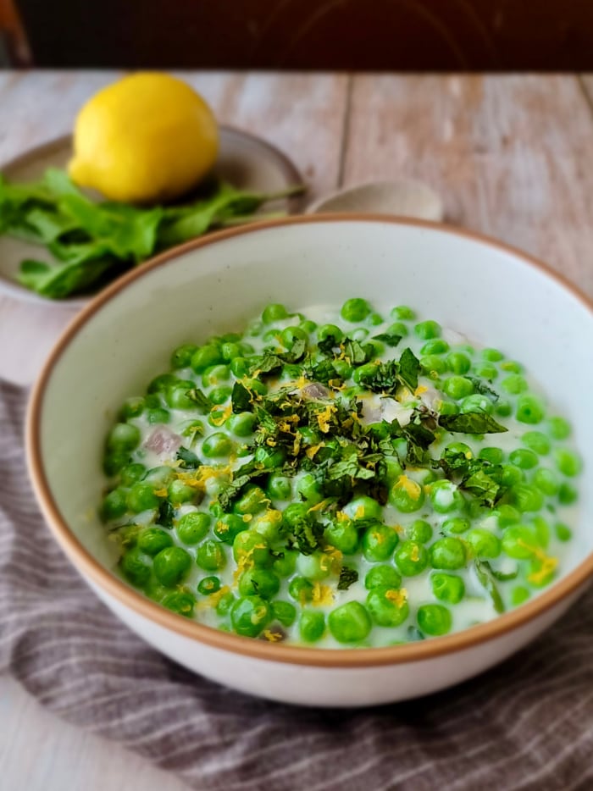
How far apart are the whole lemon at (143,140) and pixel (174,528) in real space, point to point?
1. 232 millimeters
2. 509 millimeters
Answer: 1.
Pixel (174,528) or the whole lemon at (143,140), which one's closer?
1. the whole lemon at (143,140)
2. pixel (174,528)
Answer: 2.
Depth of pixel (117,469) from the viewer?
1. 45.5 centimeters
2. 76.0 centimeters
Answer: 1.
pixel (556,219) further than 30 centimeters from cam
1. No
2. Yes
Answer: 2.
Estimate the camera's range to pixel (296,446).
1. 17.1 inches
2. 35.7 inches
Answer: 1.
